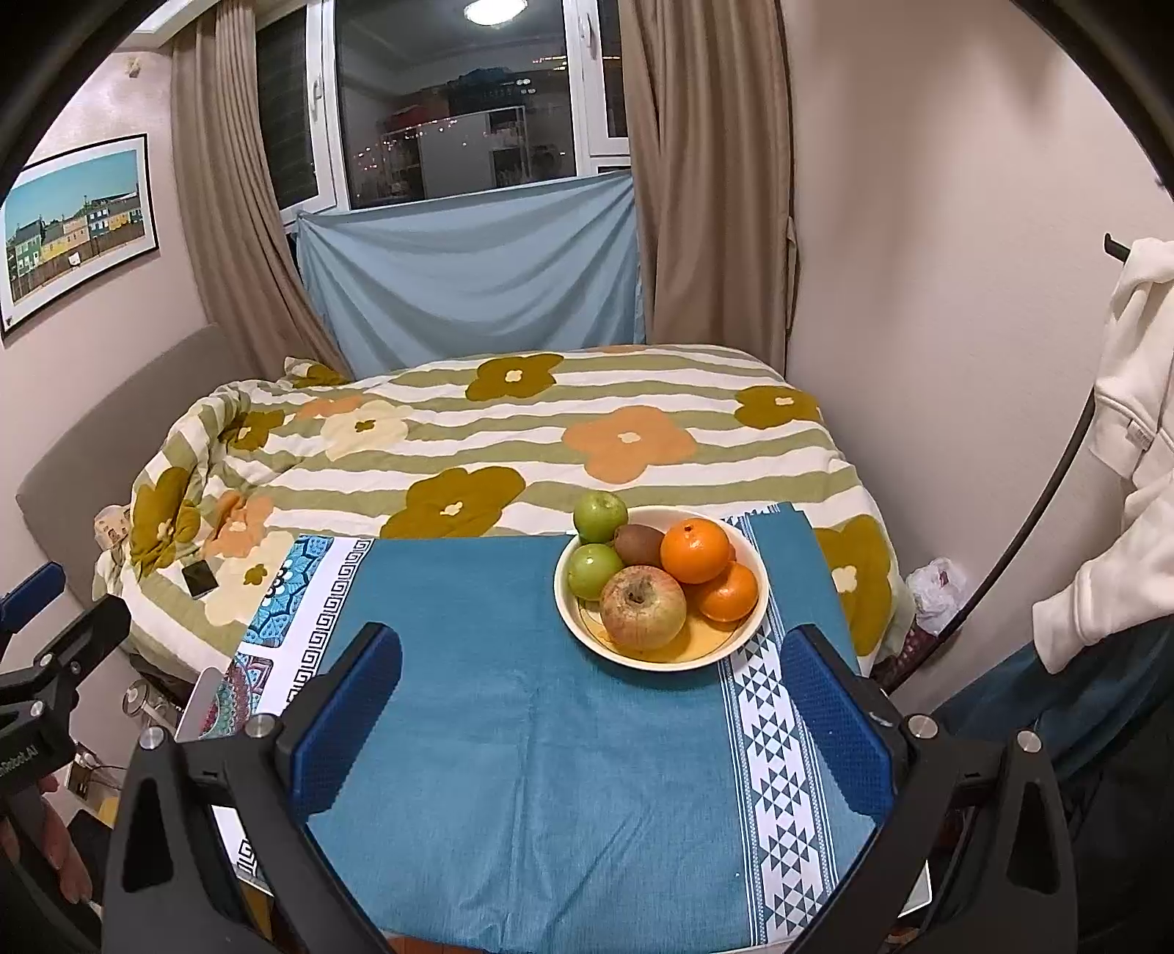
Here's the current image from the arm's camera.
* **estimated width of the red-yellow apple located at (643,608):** 70 millimeters.
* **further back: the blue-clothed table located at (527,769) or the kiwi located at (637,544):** The kiwi.
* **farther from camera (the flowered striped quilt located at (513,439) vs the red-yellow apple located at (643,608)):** The flowered striped quilt.
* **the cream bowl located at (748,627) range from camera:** 354 millimeters.
